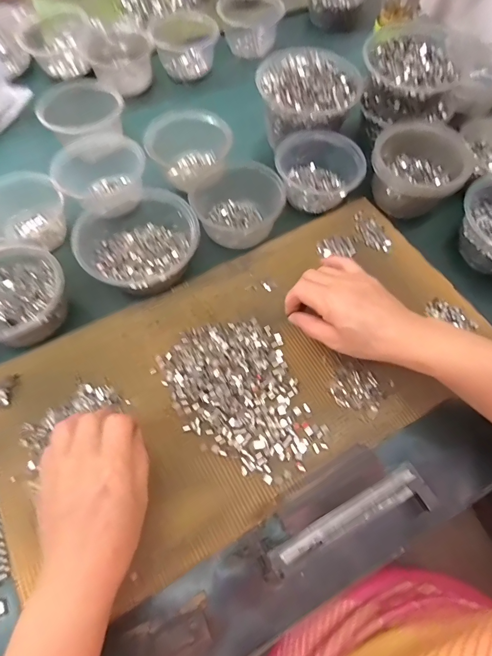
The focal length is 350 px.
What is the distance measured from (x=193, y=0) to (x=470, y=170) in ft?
2.171

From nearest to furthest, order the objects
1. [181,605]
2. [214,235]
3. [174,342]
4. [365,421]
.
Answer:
1. [181,605]
2. [365,421]
3. [174,342]
4. [214,235]

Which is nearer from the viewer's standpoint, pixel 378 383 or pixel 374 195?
pixel 378 383

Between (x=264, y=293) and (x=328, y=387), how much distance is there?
0.435 ft

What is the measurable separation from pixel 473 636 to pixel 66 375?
0.397m

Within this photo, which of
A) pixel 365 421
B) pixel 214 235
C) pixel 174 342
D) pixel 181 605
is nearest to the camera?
pixel 181 605

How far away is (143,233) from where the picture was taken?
44.2 cm

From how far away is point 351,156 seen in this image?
1.533 ft

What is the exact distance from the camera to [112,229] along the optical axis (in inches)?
17.51

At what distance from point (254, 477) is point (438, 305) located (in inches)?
11.15

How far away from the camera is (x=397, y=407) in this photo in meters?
0.361

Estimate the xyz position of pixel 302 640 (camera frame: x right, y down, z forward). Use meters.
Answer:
(0.057, 0.311, 0.350)

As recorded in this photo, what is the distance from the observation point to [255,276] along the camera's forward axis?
16.86 inches

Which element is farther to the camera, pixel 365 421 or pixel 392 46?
pixel 392 46

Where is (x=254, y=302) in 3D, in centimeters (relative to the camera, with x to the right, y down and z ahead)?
(1.0, -3.0, 41.4)

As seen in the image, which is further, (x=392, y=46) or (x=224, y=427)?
(x=392, y=46)

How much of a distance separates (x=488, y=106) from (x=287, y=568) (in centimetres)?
65.8

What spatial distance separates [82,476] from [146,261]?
243 mm

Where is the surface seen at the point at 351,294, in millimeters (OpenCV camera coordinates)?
(97, -31, 325)

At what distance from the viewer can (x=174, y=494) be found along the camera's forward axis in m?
0.318

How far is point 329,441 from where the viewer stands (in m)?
0.343

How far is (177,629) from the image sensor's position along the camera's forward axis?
283mm

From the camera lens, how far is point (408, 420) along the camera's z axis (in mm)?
356
